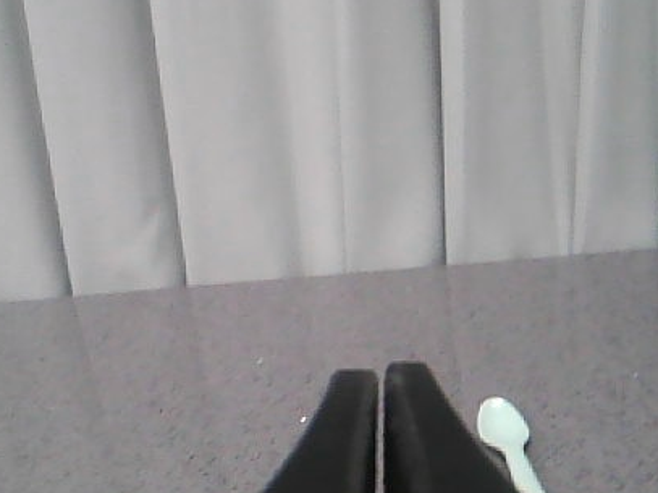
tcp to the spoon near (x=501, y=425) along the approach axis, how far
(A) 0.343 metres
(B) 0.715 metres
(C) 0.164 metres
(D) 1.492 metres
(A) 0.343 metres
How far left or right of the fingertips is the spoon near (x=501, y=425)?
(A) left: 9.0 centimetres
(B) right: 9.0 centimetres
(B) right: 9.0 centimetres
